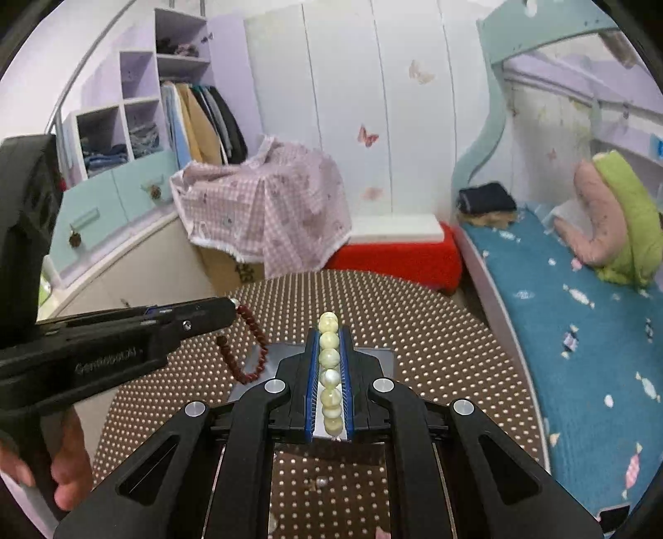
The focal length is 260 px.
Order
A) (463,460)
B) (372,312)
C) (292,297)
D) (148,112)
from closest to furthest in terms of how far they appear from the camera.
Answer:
(463,460)
(372,312)
(292,297)
(148,112)

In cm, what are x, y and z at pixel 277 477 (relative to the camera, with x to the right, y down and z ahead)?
(-4.8, 19.5, 18.9)

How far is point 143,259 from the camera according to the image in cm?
78.5

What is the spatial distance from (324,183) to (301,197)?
0.252 metres

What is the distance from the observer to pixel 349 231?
1399 mm

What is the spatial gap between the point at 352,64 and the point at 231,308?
5.049 feet

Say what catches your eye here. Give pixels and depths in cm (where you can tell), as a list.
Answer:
- pearl earring (318,481): 18.0 cm
- box (381,356)
- pale yellow bead bracelet (329,361)

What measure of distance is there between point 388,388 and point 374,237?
4.292 feet

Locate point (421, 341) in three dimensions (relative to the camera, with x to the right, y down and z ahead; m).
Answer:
(0.123, 0.085, 0.312)

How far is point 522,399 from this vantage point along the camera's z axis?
20.0 cm

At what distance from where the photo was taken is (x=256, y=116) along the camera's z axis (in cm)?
128.9

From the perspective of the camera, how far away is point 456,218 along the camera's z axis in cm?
134.2

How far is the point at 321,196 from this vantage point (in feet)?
3.892

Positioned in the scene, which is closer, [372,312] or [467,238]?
[372,312]

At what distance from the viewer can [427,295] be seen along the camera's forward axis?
0.385 meters

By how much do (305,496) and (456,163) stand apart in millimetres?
1611

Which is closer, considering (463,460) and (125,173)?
(463,460)

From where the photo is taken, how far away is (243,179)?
849 mm
